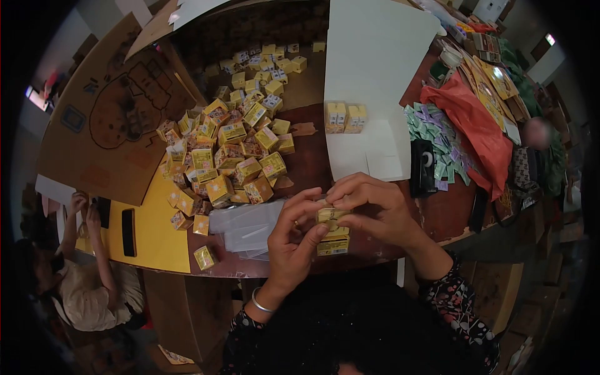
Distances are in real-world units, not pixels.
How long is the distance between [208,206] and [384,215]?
396 millimetres

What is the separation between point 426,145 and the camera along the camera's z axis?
43.0 cm

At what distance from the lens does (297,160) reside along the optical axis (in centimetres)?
49.4

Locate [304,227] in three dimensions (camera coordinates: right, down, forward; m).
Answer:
(0.001, 0.057, 0.295)

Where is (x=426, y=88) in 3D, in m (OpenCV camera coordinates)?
(0.408, -0.340, 0.475)

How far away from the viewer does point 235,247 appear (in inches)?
15.62

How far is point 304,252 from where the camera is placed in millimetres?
243

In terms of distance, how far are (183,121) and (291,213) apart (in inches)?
17.37

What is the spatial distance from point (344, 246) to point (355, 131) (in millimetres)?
329

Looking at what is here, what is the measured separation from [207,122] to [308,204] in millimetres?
266

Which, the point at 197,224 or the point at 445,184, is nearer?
the point at 197,224

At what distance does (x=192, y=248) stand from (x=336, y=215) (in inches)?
15.95

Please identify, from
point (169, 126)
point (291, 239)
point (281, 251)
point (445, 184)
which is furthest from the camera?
point (445, 184)

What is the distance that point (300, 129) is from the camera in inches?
20.07

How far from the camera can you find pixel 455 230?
0.44 meters

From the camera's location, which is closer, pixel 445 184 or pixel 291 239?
pixel 291 239

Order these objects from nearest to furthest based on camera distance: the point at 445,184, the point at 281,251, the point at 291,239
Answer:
1. the point at 281,251
2. the point at 291,239
3. the point at 445,184

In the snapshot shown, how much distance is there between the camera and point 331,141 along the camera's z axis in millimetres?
496

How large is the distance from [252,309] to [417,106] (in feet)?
2.38

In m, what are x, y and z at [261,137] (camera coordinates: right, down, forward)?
(-0.090, -0.112, 0.391)

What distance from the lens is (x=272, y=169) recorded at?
0.41 m

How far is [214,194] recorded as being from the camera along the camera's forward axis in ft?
1.24
